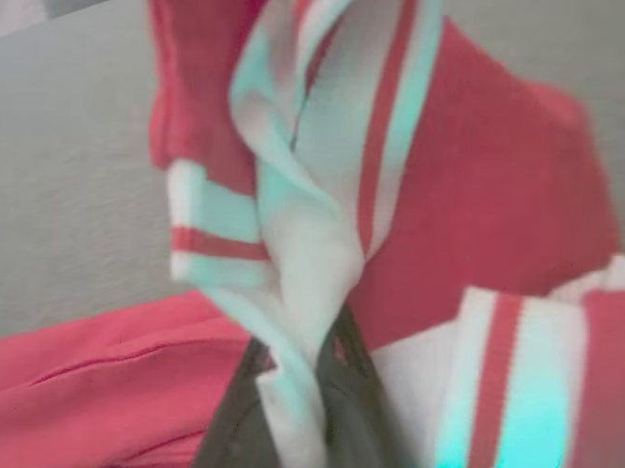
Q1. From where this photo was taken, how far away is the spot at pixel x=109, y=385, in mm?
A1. 160 millimetres

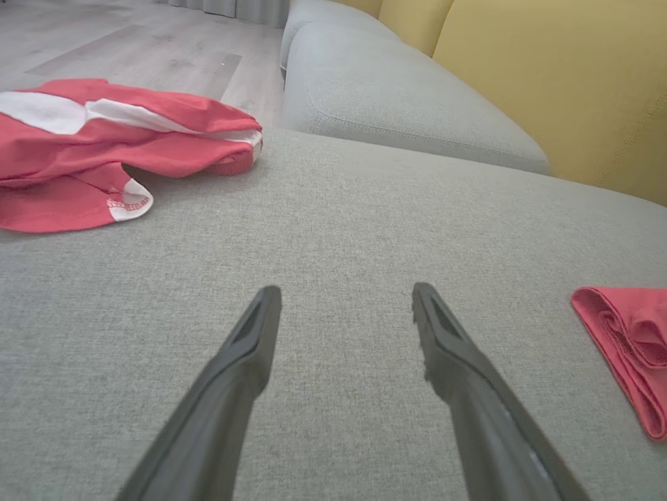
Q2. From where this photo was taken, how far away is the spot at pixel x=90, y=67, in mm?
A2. 1482 millimetres

